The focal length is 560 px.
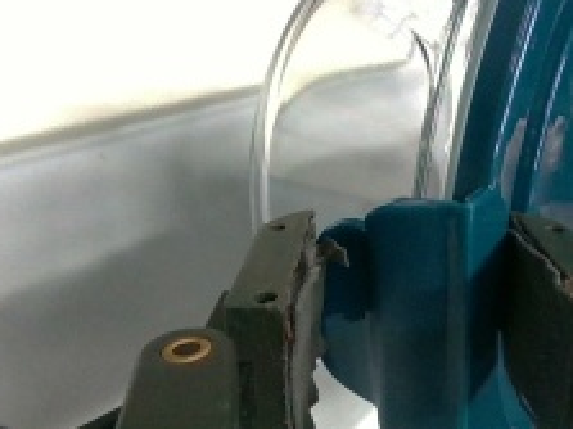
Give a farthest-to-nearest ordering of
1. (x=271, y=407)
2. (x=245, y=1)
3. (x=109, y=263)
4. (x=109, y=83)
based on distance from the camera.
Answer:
(x=245, y=1) → (x=109, y=83) → (x=109, y=263) → (x=271, y=407)

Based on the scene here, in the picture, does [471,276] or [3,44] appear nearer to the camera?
[471,276]

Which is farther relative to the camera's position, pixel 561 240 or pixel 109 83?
pixel 109 83

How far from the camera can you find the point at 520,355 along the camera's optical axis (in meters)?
0.089

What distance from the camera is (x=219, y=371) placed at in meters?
0.066

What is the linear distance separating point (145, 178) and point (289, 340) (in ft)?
0.529

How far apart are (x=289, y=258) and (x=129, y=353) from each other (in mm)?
117

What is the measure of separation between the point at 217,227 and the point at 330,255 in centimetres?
13.5

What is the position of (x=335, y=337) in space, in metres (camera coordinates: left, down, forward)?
(-0.010, 0.026, 0.114)

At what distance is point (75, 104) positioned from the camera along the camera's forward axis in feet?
0.690

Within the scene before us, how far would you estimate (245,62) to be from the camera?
0.269 m

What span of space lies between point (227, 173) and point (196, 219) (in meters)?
0.030

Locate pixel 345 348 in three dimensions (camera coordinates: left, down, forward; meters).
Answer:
(-0.012, 0.028, 0.114)

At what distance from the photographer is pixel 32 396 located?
168 mm

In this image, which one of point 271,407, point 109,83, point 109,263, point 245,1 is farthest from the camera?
point 245,1

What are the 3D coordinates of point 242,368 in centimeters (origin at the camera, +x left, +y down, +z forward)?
(0.6, 2.1, 7.6)

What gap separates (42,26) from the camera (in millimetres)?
219

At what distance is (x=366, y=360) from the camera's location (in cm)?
11.1

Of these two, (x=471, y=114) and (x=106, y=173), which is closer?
(x=471, y=114)

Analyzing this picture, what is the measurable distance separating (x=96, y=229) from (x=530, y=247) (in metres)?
0.157

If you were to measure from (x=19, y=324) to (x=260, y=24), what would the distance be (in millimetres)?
184

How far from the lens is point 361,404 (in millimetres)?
220

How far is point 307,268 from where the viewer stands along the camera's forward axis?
92 millimetres
